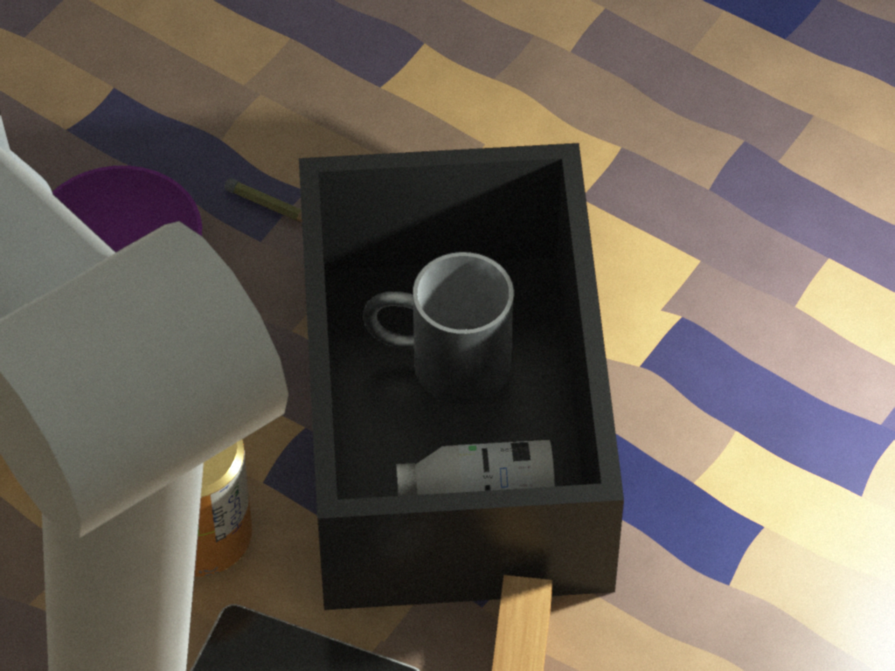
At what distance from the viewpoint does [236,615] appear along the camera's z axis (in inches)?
75.60

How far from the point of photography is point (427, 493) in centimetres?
194.0

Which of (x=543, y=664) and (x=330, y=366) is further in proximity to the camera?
(x=330, y=366)

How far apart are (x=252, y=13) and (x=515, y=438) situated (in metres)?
0.452

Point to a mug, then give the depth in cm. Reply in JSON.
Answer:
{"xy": [459, 306], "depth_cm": 204.2}

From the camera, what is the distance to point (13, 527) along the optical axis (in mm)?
1970

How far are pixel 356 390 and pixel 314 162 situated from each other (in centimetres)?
16.7

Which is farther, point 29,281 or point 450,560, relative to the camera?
point 450,560

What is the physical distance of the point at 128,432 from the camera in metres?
1.189

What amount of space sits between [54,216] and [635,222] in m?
0.902

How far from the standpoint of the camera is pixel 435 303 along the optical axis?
79.84 inches

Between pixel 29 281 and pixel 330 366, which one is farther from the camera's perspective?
pixel 330 366

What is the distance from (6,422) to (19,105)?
1003 mm

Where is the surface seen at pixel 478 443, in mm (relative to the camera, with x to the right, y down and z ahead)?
(22, 77, 2007)

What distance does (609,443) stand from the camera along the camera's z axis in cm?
186.7

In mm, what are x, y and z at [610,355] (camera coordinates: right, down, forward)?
(118, 14, 2054)

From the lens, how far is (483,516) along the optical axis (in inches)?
72.71

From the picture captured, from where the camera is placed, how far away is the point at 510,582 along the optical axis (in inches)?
74.82

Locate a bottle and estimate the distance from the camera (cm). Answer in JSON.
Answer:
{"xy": [479, 468], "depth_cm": 193.5}
